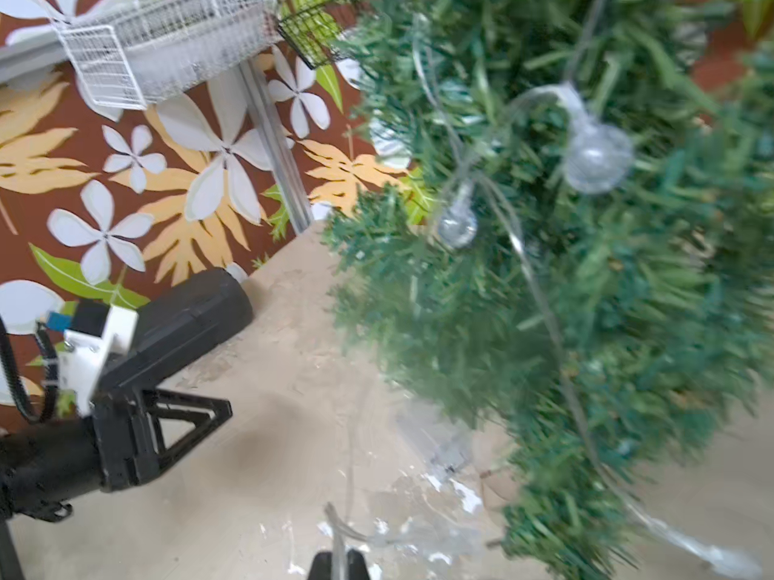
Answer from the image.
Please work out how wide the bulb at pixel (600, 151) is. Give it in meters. Best guess: 0.018 m.
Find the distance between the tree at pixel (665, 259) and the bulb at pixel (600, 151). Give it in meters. About 0.033 m, straight-line.
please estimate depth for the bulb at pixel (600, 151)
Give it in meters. Approximately 0.113 m.
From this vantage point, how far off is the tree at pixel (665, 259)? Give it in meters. About 0.109 m from the camera.
